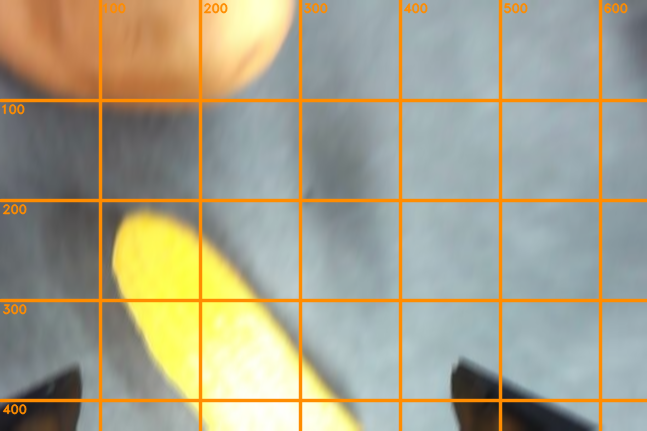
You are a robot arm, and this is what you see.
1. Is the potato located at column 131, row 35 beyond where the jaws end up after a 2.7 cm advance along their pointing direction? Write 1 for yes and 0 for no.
1
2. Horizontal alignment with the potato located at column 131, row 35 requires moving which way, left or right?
Left, that's it.
